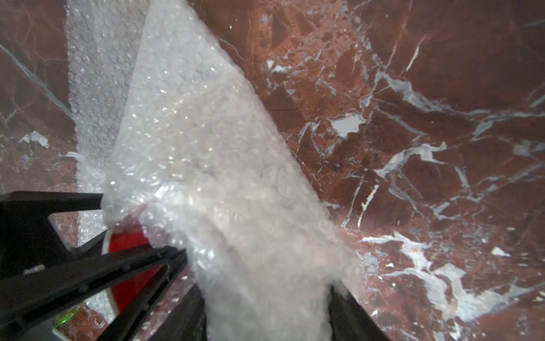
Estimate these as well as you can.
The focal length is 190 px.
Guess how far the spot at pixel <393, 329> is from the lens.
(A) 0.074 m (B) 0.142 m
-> (B) 0.142 m
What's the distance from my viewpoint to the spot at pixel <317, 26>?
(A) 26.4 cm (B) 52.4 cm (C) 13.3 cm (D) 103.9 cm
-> (C) 13.3 cm
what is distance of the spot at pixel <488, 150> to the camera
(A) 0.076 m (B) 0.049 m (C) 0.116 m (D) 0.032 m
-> (C) 0.116 m
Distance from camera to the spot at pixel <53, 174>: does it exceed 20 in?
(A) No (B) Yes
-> (A) No
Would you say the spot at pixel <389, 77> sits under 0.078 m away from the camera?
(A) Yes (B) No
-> (B) No
